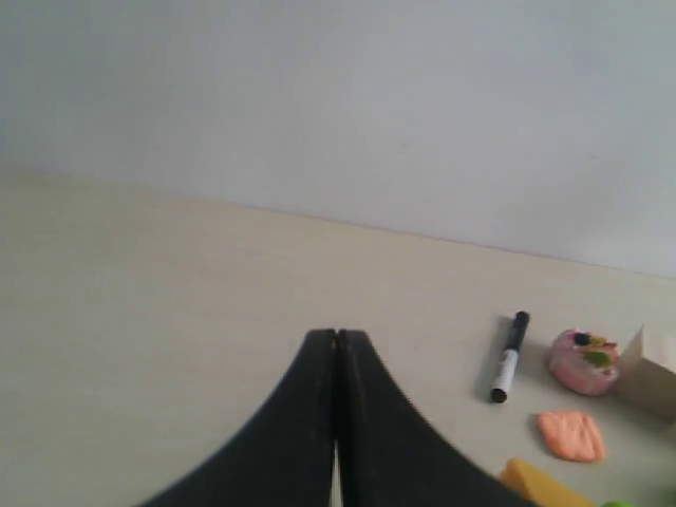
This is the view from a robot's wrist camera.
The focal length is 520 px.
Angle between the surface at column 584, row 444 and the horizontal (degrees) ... 4
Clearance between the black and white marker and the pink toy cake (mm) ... 26
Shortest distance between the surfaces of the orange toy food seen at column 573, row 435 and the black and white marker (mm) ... 32
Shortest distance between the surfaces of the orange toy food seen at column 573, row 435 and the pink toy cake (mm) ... 31
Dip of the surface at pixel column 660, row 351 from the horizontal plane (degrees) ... 1
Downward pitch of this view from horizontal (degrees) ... 36
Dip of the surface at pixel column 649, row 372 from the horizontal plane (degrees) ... 89
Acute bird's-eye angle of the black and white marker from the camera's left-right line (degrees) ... 63
